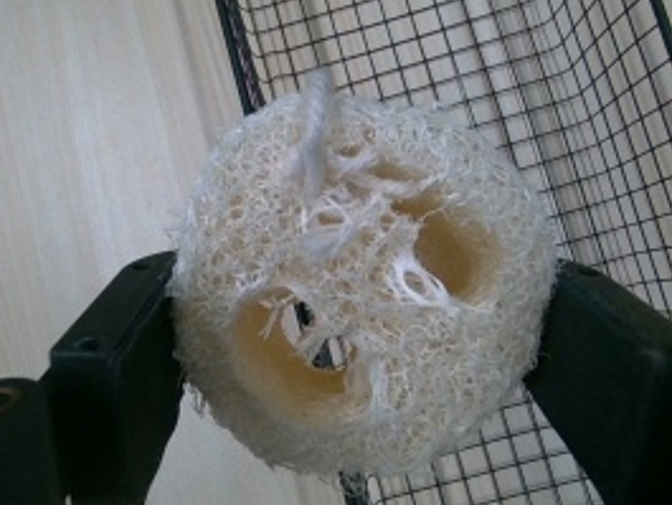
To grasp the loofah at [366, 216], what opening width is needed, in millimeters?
51 mm

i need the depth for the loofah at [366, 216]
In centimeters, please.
7.1 cm

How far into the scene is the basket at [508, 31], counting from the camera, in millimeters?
266 mm

